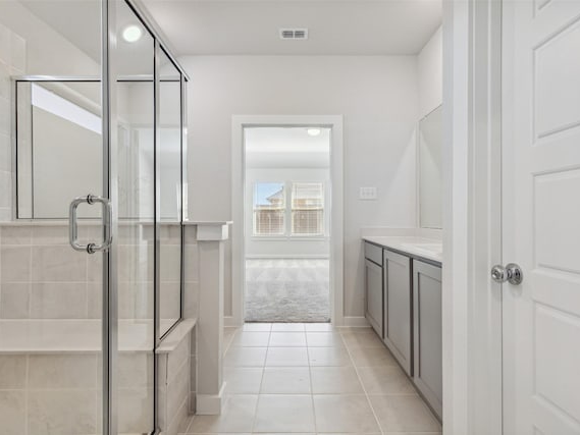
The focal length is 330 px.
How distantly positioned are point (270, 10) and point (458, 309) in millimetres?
2560

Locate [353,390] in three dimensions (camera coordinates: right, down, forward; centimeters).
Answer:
(40, 110, 207)

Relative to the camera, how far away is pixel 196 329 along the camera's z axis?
1809 millimetres

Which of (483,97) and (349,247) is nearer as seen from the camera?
(483,97)

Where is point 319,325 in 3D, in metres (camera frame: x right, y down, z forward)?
(0.30, 1.10, 3.33)

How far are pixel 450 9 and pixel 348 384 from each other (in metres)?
2.11

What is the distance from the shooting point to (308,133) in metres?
6.42

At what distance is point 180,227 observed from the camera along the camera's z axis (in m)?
1.84

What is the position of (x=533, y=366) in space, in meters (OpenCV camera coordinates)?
(0.77, 0.47, 1.03)

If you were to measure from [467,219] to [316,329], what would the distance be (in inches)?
92.9

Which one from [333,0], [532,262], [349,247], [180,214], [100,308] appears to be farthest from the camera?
[349,247]

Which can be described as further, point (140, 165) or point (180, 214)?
point (180, 214)

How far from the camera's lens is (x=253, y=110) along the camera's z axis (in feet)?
10.9

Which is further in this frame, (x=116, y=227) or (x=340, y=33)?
(x=340, y=33)

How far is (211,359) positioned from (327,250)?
6996 millimetres

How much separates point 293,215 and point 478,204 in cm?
767

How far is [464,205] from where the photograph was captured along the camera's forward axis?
117 cm

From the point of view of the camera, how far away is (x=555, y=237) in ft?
3.10

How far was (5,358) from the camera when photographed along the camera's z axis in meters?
1.11

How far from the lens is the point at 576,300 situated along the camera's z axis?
34.4 inches

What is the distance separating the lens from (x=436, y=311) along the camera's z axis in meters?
1.64

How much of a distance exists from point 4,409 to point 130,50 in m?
1.43

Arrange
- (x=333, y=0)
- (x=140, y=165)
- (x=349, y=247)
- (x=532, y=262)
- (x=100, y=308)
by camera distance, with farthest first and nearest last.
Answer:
(x=349, y=247) → (x=333, y=0) → (x=140, y=165) → (x=100, y=308) → (x=532, y=262)
